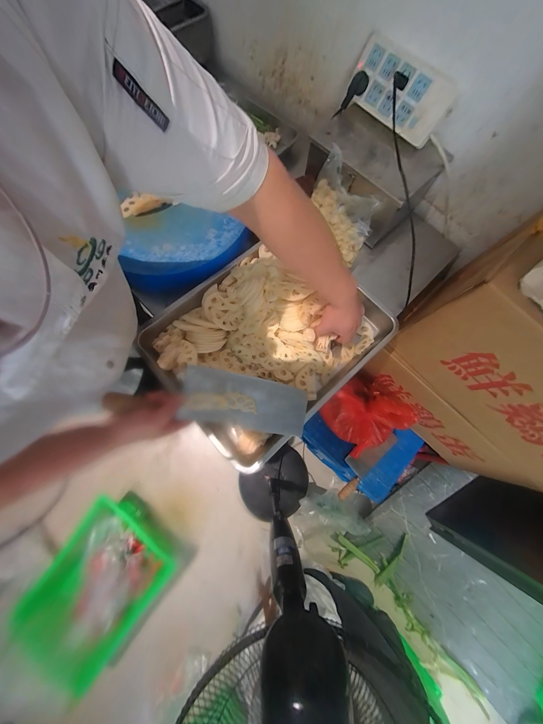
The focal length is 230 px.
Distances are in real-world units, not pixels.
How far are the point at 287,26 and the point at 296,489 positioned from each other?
1.646 meters

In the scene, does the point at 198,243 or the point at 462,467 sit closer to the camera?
the point at 198,243

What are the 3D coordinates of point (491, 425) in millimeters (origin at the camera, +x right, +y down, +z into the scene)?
(557, 161, 581)

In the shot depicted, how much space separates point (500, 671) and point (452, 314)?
60.91 inches

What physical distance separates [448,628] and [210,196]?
1.733m

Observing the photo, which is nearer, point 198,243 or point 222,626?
point 198,243

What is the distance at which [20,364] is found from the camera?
0.205 m

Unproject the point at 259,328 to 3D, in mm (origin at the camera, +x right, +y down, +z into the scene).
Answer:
(-27, -73, 507)

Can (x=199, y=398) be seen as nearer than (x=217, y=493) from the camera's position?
Yes

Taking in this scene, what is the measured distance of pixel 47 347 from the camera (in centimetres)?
21.7

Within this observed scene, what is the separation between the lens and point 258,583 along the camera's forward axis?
3.269 ft

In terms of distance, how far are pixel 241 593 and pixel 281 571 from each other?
84.1 cm

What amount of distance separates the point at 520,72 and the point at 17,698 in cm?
208.0

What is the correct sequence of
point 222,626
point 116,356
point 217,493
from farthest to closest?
point 217,493 → point 222,626 → point 116,356

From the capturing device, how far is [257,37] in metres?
0.720

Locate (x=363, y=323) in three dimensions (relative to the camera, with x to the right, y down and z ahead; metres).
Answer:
(0.229, -0.096, 0.571)

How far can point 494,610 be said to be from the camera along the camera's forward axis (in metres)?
0.956

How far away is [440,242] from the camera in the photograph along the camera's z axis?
663 millimetres

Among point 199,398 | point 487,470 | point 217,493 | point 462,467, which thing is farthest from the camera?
point 217,493

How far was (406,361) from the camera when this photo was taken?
664 millimetres

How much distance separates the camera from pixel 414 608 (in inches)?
39.92

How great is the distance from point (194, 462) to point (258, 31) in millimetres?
2042

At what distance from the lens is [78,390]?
0.976ft
